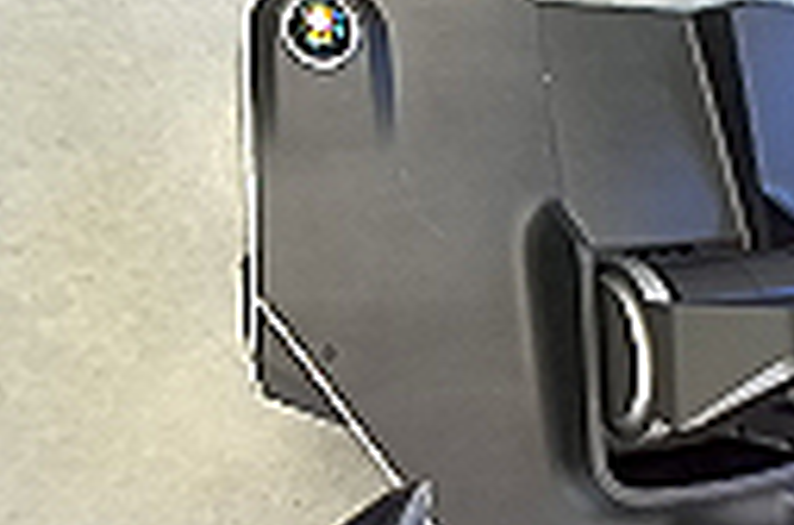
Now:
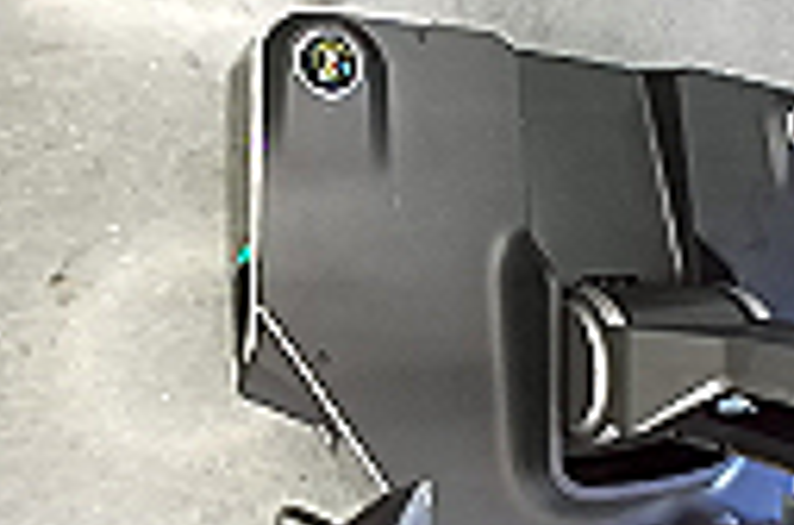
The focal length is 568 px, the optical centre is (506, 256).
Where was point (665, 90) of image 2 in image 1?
[719, 30]
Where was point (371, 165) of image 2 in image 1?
[375, 137]
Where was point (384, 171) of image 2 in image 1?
[389, 144]
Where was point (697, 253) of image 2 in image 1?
[764, 213]
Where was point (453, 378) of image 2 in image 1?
[476, 370]
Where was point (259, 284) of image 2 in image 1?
[259, 276]
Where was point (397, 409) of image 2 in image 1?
[414, 407]
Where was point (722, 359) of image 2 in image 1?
[789, 337]
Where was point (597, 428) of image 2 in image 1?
[643, 423]
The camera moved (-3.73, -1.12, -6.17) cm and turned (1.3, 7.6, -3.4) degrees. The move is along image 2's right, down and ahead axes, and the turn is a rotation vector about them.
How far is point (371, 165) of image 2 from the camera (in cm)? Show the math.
Match in image 1: (375, 137)
Lens distortion: small
With the camera's turn undone = (375, 137) rotated by (-1.3, -7.6, 3.4) degrees = (301, 136)
Shift in x = 301 - 371 = -70 px
Pixels from centre = 301 - 506 = -205 px
Depth = (focal length * move right - pixels from centre * move ahead) / shift = (568 * (-3.73) - (-205) * (-6.17)) / (-70) = (-2118.64 - 1264.85) / (-70) = -3383.49 / (-70) = 48.3 cm
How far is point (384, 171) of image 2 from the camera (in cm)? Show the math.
Match in image 1: (389, 144)
Lens distortion: small
With the camera's turn undone = (389, 144) rotated by (-1.3, -7.6, 3.4) degrees = (315, 144)
Shift in x = 315 - 384 = -69 px
Pixels from centre = 315 - 506 = -191 px
Depth = (focal length * move right - pixels from centre * move ahead) / shift = (568 * (-3.73) - (-191) * (-6.17)) / (-69) = (-2118.64 - 1178.47) / (-69) = -3297.11 / (-69) = 47.8 cm
